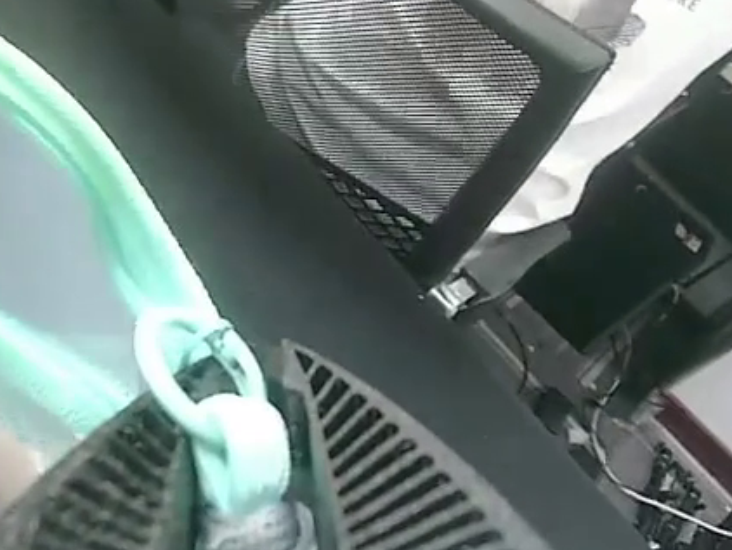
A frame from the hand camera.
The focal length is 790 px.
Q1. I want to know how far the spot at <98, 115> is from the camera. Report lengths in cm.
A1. 48.7

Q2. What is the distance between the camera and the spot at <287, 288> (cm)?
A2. 47.7

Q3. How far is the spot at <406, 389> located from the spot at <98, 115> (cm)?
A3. 25.7

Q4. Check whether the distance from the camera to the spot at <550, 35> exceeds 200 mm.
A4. Yes.

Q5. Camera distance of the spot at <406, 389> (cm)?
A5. 47.5

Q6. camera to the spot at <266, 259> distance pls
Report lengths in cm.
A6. 48.4

